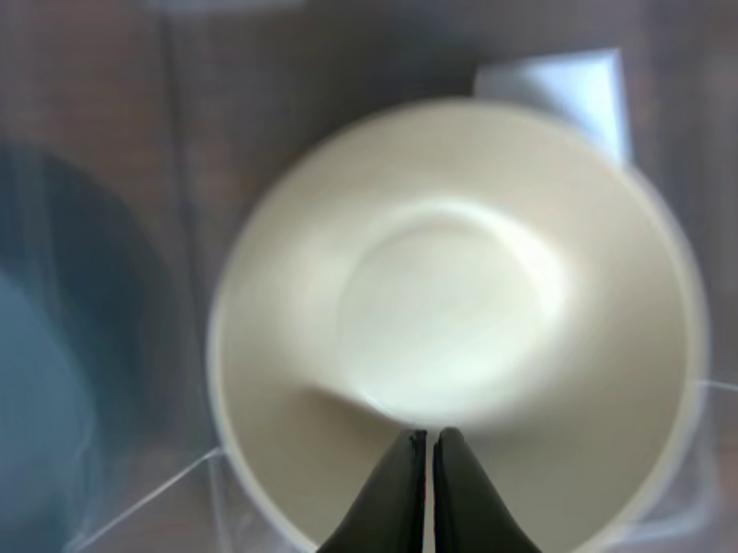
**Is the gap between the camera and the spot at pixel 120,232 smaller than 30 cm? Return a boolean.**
True

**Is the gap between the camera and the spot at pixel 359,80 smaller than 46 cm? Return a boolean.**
True

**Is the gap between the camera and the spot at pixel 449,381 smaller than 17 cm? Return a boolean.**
False

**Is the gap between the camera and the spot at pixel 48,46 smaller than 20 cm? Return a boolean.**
False

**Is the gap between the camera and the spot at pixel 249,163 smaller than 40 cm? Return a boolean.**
True

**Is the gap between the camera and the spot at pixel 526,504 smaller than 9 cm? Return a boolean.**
False

